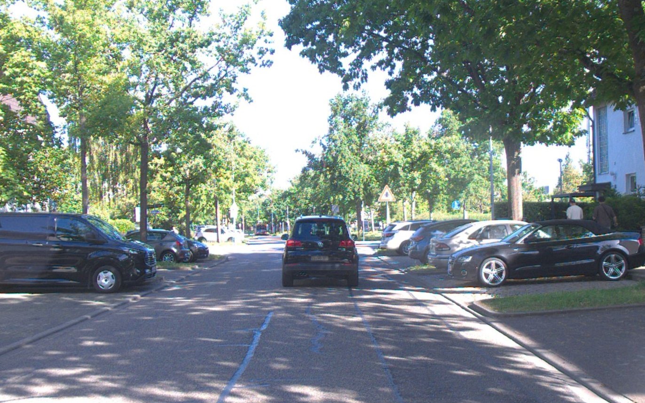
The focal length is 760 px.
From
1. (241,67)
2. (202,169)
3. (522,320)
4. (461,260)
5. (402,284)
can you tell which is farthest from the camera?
(202,169)

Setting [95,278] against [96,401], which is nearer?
[96,401]

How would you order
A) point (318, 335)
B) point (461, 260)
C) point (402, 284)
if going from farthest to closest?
1. point (402, 284)
2. point (461, 260)
3. point (318, 335)

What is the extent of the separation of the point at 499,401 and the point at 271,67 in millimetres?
25577

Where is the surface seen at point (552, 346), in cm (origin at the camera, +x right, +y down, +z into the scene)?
(279, 167, 908)

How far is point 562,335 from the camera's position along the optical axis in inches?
385

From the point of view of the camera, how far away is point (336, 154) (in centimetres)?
6311

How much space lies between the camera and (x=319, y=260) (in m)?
17.2

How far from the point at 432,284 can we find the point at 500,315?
6.30 meters

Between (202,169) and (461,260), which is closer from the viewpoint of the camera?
(461,260)

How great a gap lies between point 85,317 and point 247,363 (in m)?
6.96

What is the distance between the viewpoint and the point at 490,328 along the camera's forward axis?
10921mm

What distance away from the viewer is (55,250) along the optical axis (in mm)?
18944

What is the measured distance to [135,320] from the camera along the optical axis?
1338cm

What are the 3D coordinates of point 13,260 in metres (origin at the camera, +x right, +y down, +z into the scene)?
(-7.59, 1.38, 18.99)

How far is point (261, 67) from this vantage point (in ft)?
101

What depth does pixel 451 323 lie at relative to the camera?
11.5 metres

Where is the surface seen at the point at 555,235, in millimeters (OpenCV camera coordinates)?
(5682, 784, 18240)

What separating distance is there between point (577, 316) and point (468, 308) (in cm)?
256

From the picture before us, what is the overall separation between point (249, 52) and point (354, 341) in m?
21.8

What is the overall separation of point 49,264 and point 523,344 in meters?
13.2

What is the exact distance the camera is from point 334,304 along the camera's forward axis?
14.1 meters

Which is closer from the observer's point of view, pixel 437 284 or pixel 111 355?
pixel 111 355
